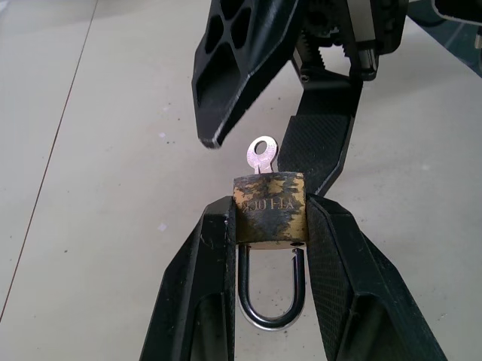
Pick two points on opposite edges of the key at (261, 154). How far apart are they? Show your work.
Physical size: about 1.0 cm
Edge pixels: (247, 154), (276, 154)
Size in pixels = 276 - 247 = 29 px
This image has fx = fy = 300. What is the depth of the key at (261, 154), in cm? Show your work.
Distance from the camera = focal length * physical size / size in pixels = 300 * 1.0 / 29 = 10.3 cm
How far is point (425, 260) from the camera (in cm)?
16.7
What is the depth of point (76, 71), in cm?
33.5
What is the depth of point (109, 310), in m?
0.172
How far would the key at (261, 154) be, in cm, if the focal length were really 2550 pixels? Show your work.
Distance from the camera = focal length * physical size / size in pixels = 2550 * 1.0 / 29 = 87.9 cm
